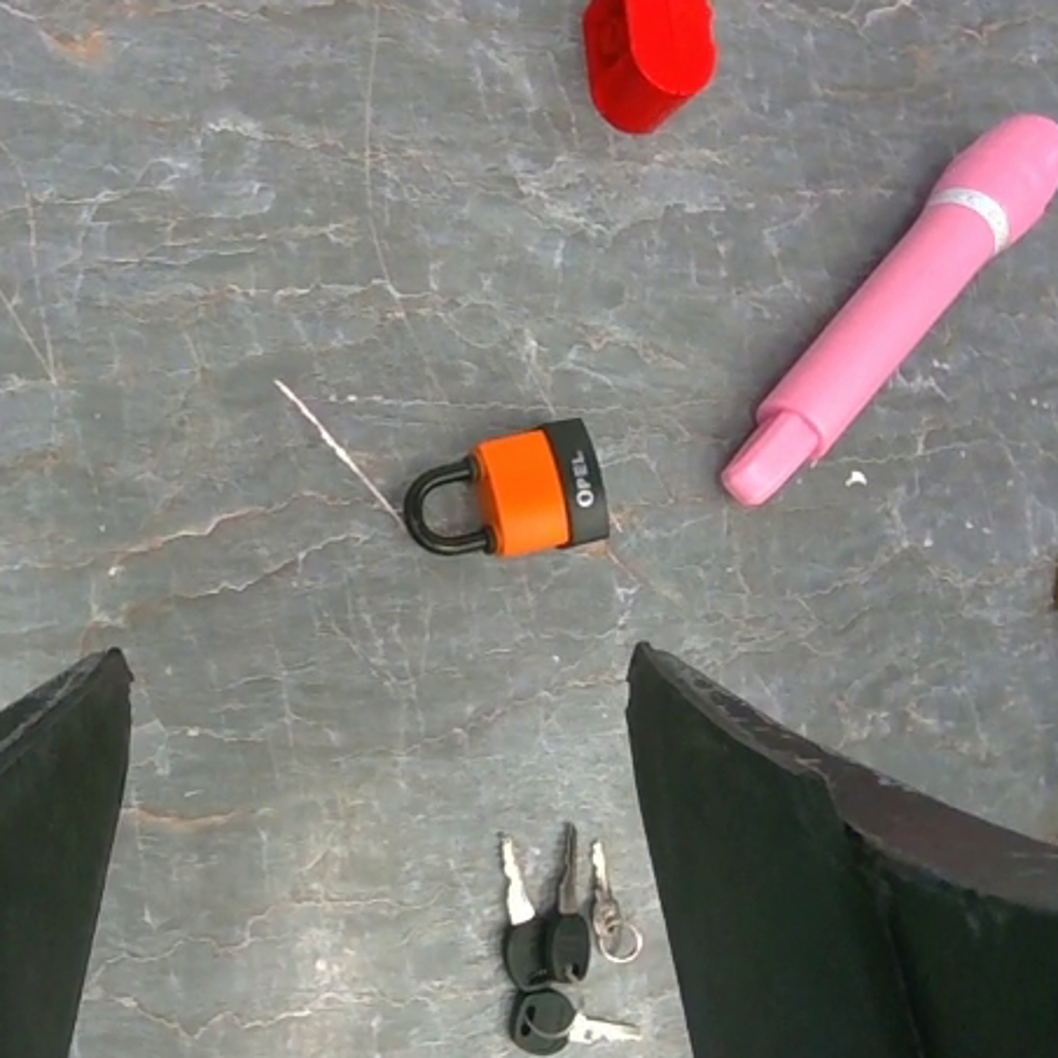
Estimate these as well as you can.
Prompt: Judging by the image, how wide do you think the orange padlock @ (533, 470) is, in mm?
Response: ~41 millimeters.

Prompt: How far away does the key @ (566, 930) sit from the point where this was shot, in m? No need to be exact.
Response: ~0.36 meters.

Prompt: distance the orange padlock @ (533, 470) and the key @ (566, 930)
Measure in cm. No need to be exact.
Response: ~16 centimeters.

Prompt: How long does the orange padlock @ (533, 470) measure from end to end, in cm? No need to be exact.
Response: ~7 centimeters.

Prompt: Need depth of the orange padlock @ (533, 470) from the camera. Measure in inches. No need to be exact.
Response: ~14 inches.

